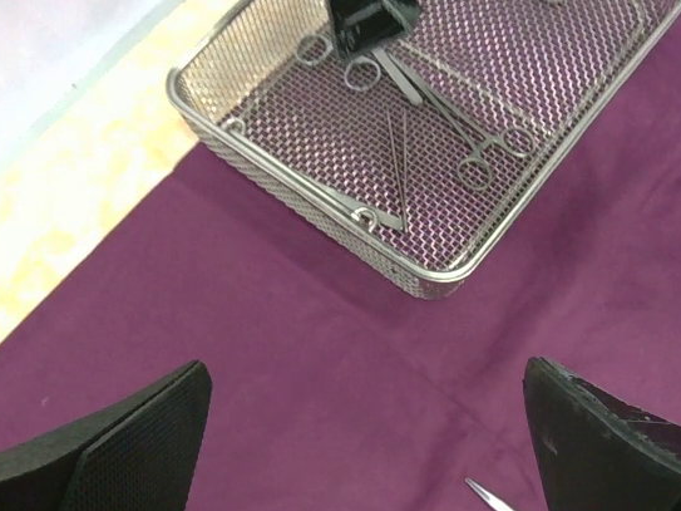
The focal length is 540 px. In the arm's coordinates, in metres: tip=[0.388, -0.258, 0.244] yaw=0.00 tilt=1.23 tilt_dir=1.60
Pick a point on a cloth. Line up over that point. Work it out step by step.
Cloth: at (366, 411)
Spot straight below the gripper: (392, 447)
Offset right in the picture ≈ -0.017 m
Offset up in the picture ≈ 0.024 m
Picture right, in the arm's axes = (cos(yaw), sin(yaw)) = (cos(0.00), sin(0.00)) = (1.000, 0.000)
Picture up, in the arm's axes = (-sin(yaw), cos(yaw)) = (0.000, 1.000)
Move = offset right * picture right + offset up * picture up = -0.017 * (1.000, 0.000) + 0.024 * (0.000, 1.000) = (-0.017, 0.024) m
New position = tip + move = (0.388, -0.258) + (-0.017, 0.024) = (0.371, -0.234) m
Length of the move = sqrt((-0.017)^2 + 0.024^2) = 0.029 m
Lined up already (within 0.02 m)? 0.029 >= 0.02, so no
